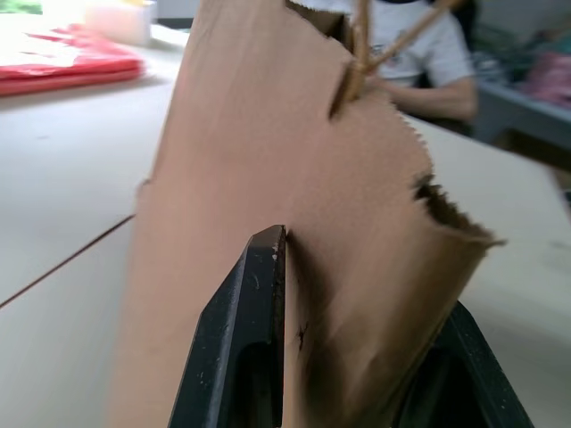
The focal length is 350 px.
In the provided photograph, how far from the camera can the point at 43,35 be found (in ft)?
1.489

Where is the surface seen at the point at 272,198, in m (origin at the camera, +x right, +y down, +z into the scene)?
(-0.003, -0.005, 0.104)

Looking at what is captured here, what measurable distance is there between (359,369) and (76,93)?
0.452 metres

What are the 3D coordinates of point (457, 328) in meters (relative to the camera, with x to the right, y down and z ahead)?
(0.033, 0.021, 0.067)

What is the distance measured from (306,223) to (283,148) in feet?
0.091

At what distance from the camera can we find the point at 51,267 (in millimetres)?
208

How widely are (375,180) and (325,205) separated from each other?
1.6 cm

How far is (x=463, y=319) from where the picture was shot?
0.068 m

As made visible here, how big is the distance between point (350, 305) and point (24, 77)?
43.5cm

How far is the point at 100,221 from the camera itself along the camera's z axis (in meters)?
0.245

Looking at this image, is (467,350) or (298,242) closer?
(467,350)

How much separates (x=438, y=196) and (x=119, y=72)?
482 millimetres

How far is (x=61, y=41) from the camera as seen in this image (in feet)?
1.471

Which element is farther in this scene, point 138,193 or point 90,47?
point 90,47

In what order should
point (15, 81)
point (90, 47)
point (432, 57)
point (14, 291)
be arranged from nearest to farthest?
point (14, 291) → point (15, 81) → point (90, 47) → point (432, 57)

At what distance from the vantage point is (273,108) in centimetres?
11.2

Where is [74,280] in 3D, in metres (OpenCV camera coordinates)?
(-0.124, 0.038, 0.206)

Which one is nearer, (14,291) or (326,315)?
(326,315)

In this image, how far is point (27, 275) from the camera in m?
0.199

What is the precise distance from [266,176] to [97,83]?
16.36 inches

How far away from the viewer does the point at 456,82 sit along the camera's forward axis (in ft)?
3.119

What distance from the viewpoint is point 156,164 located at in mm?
254

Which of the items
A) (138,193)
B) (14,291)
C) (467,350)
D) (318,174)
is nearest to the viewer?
(467,350)
